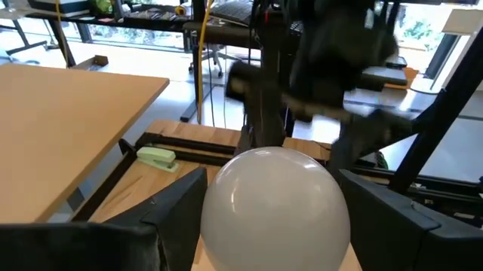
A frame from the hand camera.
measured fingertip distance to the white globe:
28 millimetres
